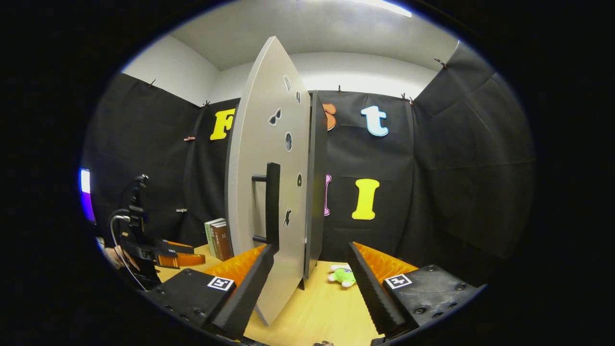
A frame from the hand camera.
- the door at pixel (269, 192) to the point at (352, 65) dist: 1621 mm
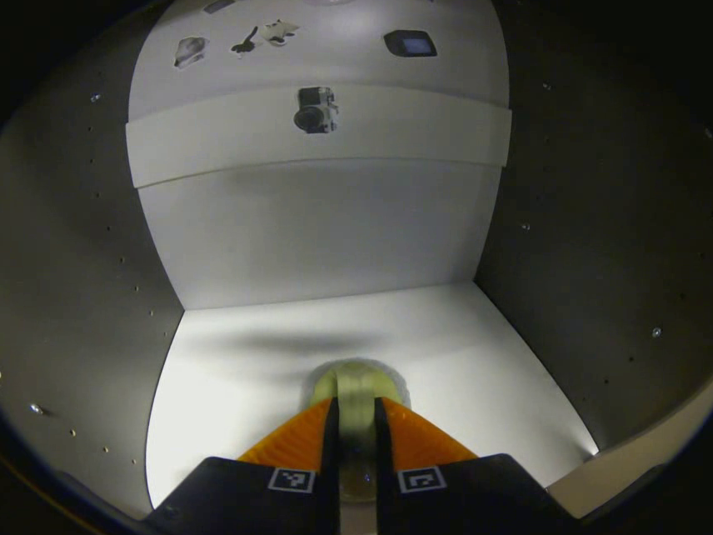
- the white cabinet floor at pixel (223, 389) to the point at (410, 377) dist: 152 mm
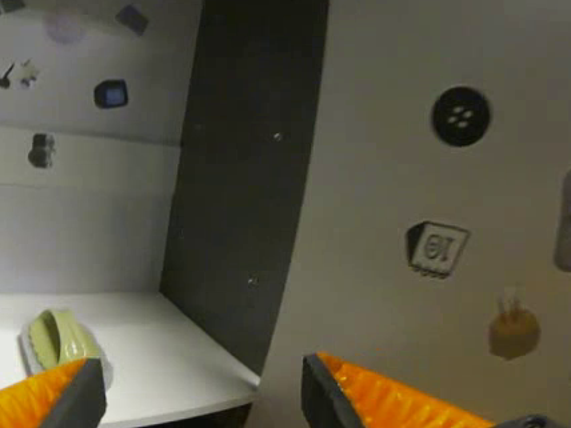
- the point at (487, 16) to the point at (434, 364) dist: 248 mm
